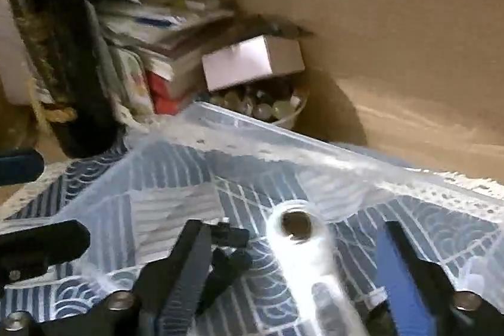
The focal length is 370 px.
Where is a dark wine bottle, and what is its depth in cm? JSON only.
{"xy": [47, 5], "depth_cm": 24.7}
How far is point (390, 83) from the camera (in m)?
0.335
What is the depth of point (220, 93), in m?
0.338
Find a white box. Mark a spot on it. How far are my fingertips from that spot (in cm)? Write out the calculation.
Where the fingertips would meet: at (295, 243), depth: about 12.9 cm
White box: at (263, 56), depth: about 30.3 cm
Ahead = object depth - fingertip depth = 30.3 - 12.9 = 17.4 cm
Right of the fingertips: about -2.6 cm
Down from the fingertips: about -10.8 cm
Straight-line distance = sqrt(ahead^2 + right^2 + down^2) = sqrt(17.4^2 + (-2.6)^2 + (-10.8)^2) = 20.6 cm
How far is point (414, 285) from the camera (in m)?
0.078
